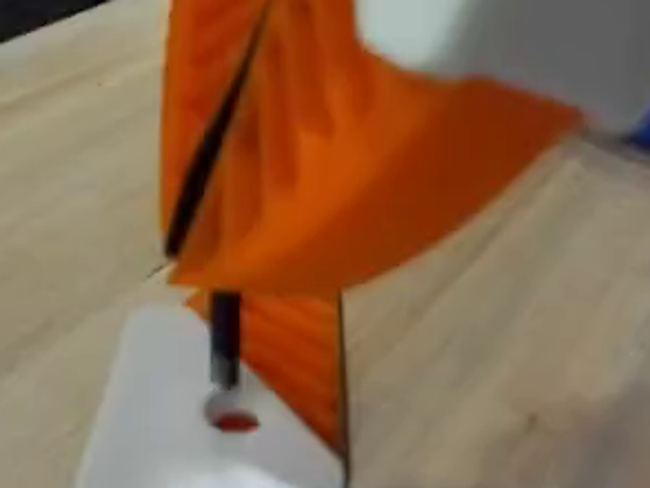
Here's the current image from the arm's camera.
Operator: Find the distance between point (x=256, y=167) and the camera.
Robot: around 12.3 cm
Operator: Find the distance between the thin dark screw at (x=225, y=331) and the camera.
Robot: around 13.4 cm
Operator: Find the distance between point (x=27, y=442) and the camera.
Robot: around 35.8 cm
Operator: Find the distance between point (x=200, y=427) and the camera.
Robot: around 12.5 cm
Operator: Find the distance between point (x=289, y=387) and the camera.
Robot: around 13.8 cm
